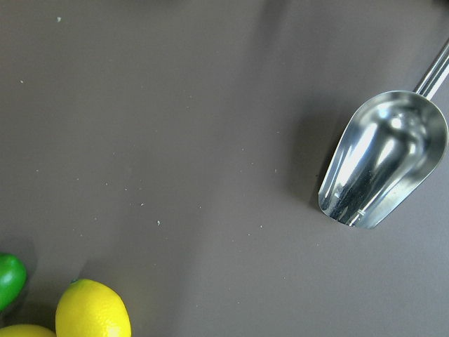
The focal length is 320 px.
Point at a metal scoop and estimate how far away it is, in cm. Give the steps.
Location: (382, 161)
Opposite edges: (364, 104), (432, 172)
Apparent size = sqrt((432 - 364)^2 + (172 - 104)^2) = 96 px
True size ≈ 9.8 cm
Distance = focal length * true size / apparent size = 320 * 9.8 / 96 = 32.7 cm
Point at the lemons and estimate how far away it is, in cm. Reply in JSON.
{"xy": [93, 309], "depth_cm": 31.0}
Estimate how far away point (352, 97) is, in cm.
36.5
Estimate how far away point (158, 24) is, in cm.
36.9
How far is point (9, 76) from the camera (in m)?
0.37
